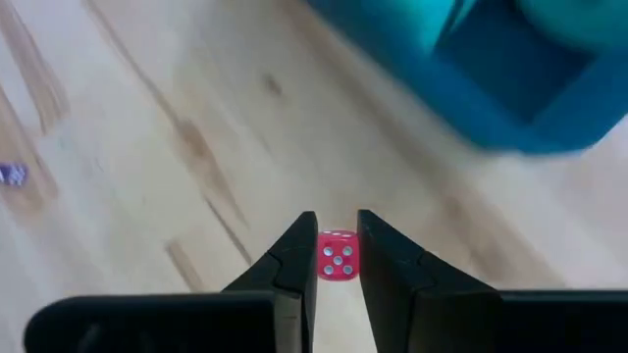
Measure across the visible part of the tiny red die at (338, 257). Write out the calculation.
Actual span ≈ 1.6 cm
Opposite edges: (338, 230), (338, 280)
Span in pixels = 280 − 230 = 50 px
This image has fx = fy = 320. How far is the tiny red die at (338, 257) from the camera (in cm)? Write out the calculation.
Distance from the camera = focal length × actual span ÷ span in pixels = 320 × 1.6 ÷ 50 = 10.2 cm
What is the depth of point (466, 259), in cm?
18.9
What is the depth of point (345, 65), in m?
0.211
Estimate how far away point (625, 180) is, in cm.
18.0
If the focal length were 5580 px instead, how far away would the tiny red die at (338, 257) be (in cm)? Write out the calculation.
Distance from the camera = focal length × actual span ÷ span in pixels = 5580 × 1.6 ÷ 50 = 178.6 cm
